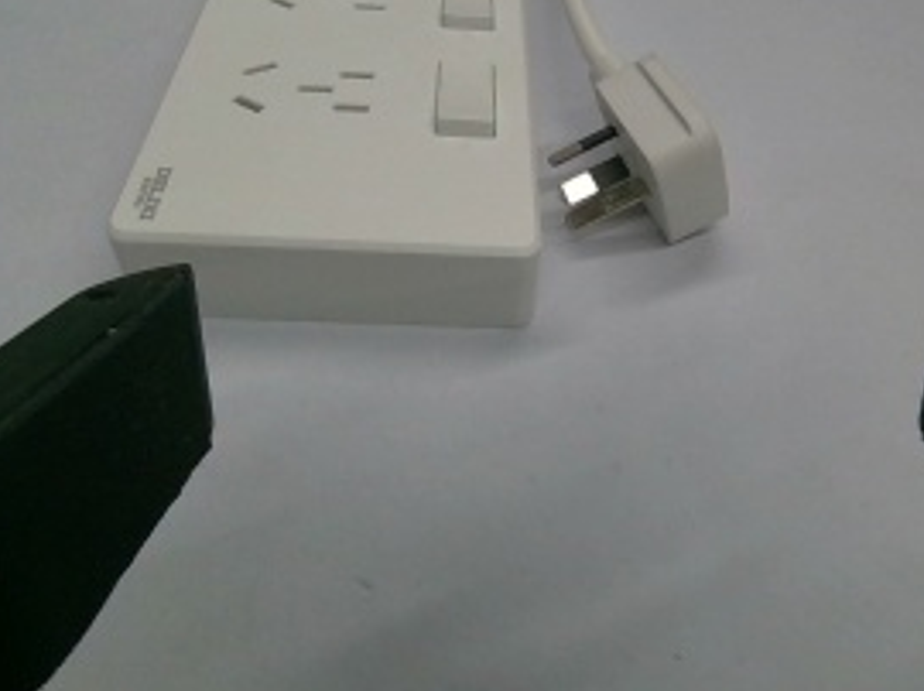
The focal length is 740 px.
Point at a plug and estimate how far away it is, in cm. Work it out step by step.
Location: (665, 176)
Opposite edges: (612, 77), (654, 222)
Span in the image = sqrt((654 - 612)^2 + (222 - 77)^2) = 151 px
Physical span: about 3.6 cm
Depth = focal length * physical span / span in the image = 740 * 3.6 / 151 = 17.6 cm
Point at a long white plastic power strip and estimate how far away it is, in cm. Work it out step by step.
Location: (333, 179)
Opposite edges: (165, 99), (525, 99)
Span in the image = 525 - 165 = 360 px
Physical span: about 8.3 cm
Depth = focal length * physical span / span in the image = 740 * 8.3 / 360 = 17.1 cm
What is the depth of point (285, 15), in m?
0.193
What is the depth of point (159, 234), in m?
0.144
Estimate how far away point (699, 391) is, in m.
0.158
